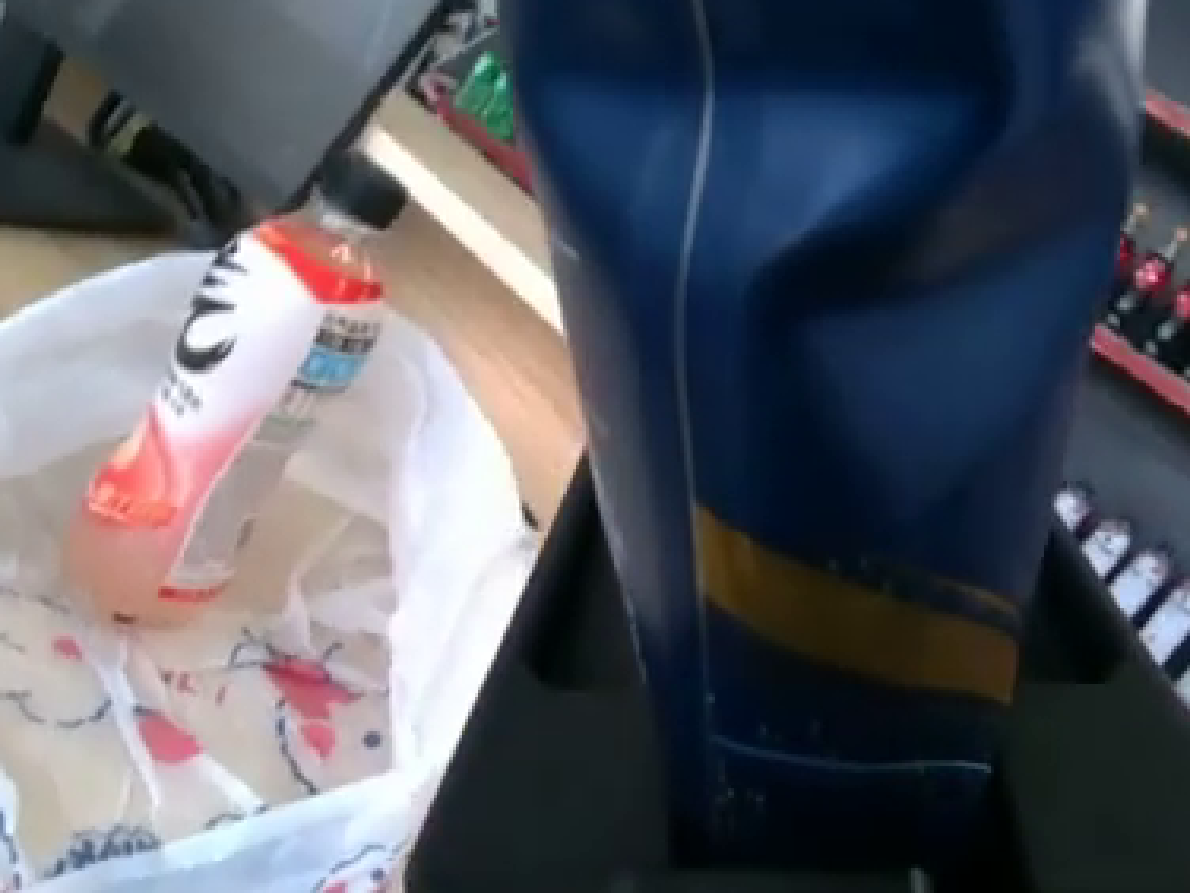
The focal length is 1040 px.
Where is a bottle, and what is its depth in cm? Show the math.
Position in the image: (276, 337)
Edge pixels: (119, 617), (370, 163)
Size in the image = sqrt((370 - 119)^2 + (617 - 163)^2) = 519 px
True size: about 21.0 cm
Distance from the camera = focal length * true size / size in the image = 1040 * 21.0 / 519 = 42.1 cm
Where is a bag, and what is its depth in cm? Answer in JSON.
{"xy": [1, 764], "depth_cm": 34.0}
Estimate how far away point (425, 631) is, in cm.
44.7
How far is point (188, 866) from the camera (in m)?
0.328
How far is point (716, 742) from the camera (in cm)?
6.6
